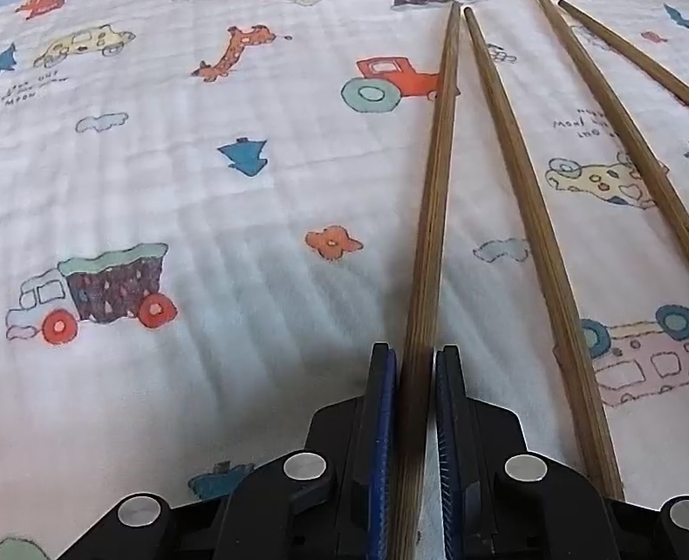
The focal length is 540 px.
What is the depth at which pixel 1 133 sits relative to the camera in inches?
6.95

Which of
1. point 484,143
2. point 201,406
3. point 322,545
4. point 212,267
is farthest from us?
point 484,143

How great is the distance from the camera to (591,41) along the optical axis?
0.730 feet

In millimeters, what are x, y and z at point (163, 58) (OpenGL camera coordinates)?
(-78, 89, -202)

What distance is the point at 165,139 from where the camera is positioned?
174 mm

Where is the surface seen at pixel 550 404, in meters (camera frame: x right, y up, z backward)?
(0.050, -0.032, -0.124)

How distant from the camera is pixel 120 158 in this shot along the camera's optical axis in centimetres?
16.9

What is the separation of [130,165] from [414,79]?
11.1 centimetres

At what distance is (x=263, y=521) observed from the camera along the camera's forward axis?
0.069m

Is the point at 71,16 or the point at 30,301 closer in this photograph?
the point at 30,301

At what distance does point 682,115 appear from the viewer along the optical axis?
0.194 m

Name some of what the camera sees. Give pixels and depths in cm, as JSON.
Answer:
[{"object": "chopstick", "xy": [433, 204], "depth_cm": 15.7}]

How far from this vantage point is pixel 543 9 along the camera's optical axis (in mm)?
234

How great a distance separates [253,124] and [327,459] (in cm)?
13.0

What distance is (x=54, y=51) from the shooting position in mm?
208

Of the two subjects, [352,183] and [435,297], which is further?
[352,183]

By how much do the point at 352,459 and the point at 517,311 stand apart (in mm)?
74

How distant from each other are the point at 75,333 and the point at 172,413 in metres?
0.037
